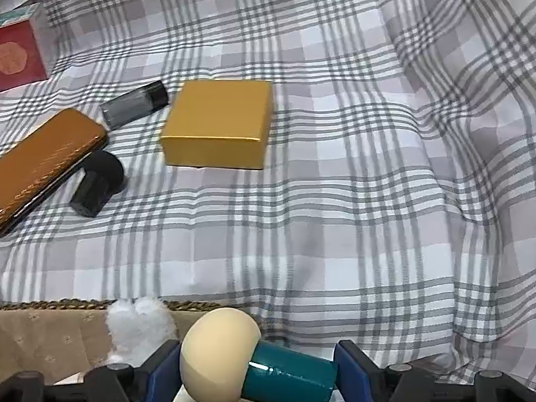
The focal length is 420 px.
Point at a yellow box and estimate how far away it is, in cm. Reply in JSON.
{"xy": [218, 122], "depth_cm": 33.4}
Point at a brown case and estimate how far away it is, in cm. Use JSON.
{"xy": [35, 170], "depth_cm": 33.9}
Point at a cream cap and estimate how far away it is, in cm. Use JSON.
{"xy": [216, 356], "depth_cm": 12.3}
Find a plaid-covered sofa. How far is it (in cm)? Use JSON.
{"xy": [363, 158], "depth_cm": 33.9}
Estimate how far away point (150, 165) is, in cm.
35.6
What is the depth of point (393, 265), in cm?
28.5
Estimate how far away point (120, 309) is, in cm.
26.9
